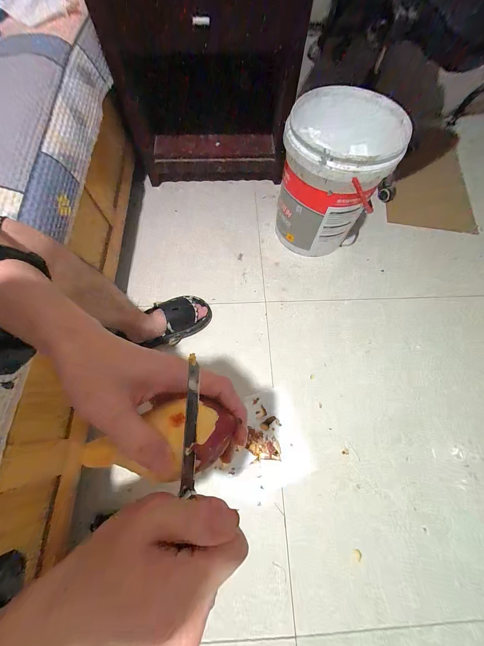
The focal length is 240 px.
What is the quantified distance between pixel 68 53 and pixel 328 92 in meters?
0.67

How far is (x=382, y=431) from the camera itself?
670 millimetres

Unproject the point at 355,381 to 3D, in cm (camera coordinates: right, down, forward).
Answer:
(34.7, 17.8, 73.4)

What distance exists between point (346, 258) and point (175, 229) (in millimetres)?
720

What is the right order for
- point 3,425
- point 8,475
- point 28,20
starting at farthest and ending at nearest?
point 28,20
point 8,475
point 3,425

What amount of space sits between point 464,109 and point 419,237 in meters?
0.82

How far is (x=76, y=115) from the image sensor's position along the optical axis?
59.4 centimetres

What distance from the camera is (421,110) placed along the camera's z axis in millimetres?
1072

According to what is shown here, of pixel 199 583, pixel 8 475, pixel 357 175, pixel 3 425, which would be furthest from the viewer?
pixel 357 175

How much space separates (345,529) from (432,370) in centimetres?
51.4

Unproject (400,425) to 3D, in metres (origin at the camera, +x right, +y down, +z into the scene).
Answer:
(0.447, 0.289, 0.676)

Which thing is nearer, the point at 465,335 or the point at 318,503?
the point at 318,503

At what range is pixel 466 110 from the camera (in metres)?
1.17

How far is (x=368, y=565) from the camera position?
573 mm

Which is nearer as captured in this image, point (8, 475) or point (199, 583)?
point (199, 583)

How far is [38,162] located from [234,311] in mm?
574

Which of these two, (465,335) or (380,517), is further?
(465,335)

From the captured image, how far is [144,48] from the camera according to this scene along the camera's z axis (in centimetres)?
72.9

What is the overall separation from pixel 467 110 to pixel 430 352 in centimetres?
129.6

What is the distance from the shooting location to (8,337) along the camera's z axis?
0.34m

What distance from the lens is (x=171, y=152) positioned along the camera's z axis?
0.97m

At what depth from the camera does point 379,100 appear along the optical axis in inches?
24.92

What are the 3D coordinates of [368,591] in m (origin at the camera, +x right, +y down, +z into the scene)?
(0.292, 0.619, 0.553)
